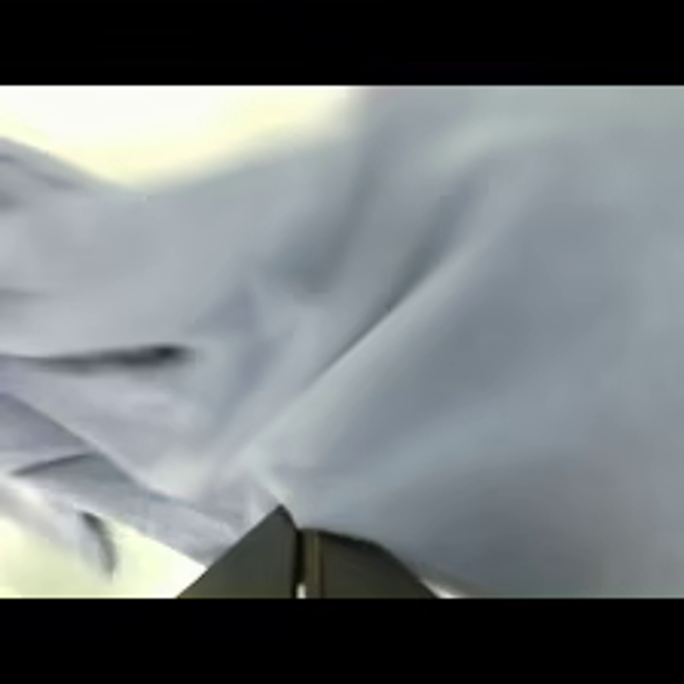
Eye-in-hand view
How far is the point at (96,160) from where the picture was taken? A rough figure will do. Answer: Around 11 inches
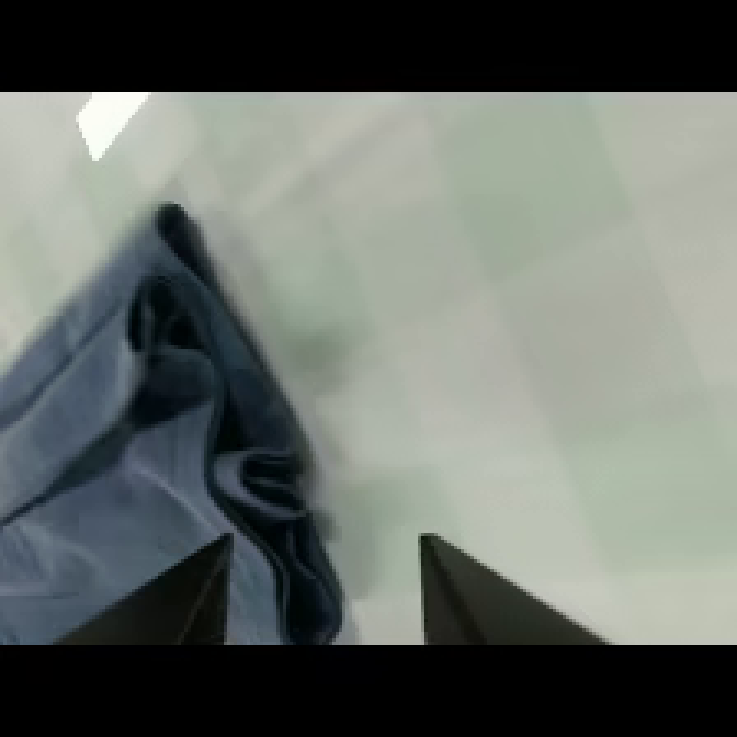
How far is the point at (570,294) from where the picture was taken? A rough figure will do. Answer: Around 8 inches
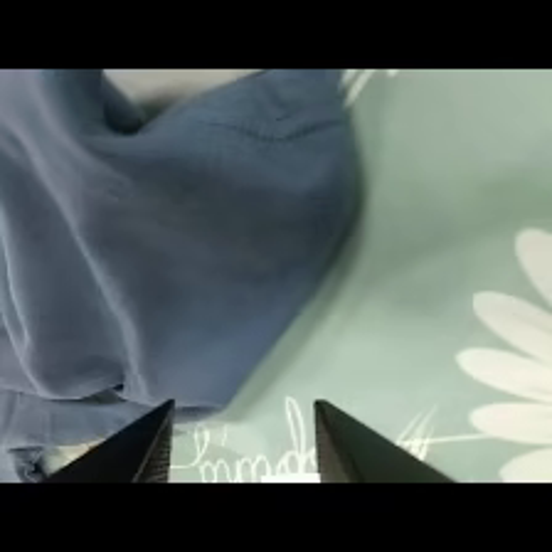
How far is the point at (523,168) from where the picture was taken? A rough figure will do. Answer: Around 6 inches
